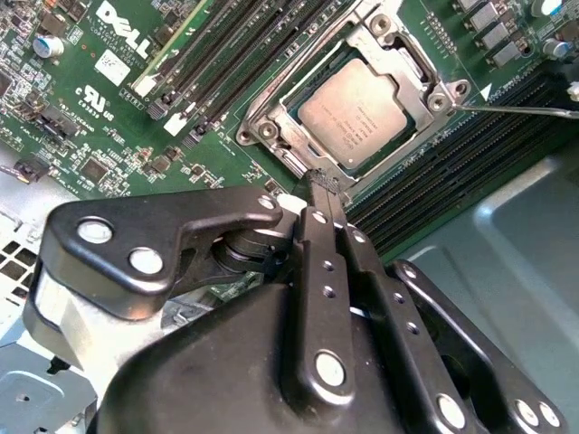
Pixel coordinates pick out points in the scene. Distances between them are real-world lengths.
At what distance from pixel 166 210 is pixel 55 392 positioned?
13.6 centimetres

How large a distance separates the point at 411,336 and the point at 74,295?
7.2 cm

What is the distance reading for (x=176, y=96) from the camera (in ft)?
0.549

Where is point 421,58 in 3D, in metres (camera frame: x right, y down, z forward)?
(0.061, -0.072, 0.163)

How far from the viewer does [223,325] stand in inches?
2.71

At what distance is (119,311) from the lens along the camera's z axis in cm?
6.8

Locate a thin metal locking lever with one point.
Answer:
(516, 110)

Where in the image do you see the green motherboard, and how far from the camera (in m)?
(109, 118), 0.182 m

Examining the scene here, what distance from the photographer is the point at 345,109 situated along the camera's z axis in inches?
6.77

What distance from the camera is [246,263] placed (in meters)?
0.111

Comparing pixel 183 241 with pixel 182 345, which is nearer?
pixel 182 345

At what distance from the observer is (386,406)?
0.070 m

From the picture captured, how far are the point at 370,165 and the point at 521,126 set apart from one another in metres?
0.079

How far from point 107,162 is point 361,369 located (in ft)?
0.580

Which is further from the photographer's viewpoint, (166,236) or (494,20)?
(494,20)

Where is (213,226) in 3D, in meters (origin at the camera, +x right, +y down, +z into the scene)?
(-0.020, 0.003, 0.093)

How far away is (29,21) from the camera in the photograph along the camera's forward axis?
0.159 metres

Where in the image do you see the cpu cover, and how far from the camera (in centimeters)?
(398, 56), 16.1 centimeters

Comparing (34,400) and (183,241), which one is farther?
(34,400)

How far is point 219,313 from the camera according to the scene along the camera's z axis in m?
0.072
